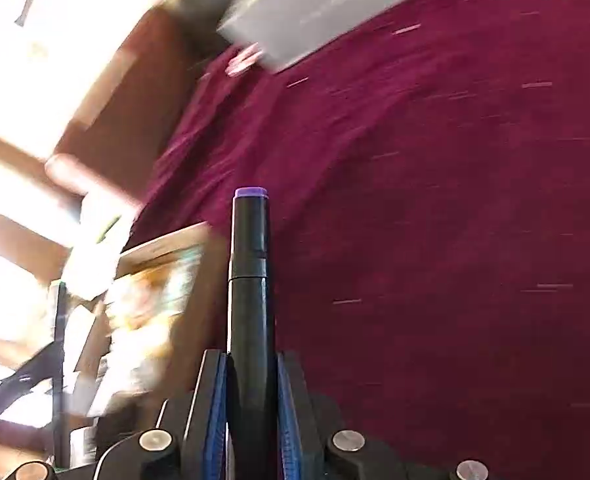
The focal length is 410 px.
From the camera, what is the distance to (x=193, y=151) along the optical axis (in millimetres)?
511

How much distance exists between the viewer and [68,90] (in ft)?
7.42

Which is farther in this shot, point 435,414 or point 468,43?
point 468,43

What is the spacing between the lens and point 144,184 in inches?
57.06

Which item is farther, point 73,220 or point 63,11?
point 73,220

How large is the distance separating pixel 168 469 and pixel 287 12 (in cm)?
38.1

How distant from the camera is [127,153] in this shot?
1.40m

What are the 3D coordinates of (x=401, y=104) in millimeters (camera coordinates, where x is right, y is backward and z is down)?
(78, -272, -97)

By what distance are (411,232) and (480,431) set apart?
0.11m

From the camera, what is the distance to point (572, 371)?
0.12 meters

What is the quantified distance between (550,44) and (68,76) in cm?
266.8

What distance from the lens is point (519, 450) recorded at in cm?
12.4

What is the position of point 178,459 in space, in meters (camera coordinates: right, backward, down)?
(-0.023, -0.071, 0.045)

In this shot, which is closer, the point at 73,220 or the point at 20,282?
the point at 20,282

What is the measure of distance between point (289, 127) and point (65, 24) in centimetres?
216.0

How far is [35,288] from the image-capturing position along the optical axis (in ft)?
8.94

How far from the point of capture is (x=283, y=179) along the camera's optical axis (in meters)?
0.34

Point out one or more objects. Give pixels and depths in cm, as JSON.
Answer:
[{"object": "maroon cloth", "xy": [531, 257], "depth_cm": 16.0}, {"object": "black purple-capped marker", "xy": [249, 290], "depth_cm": 12.2}]
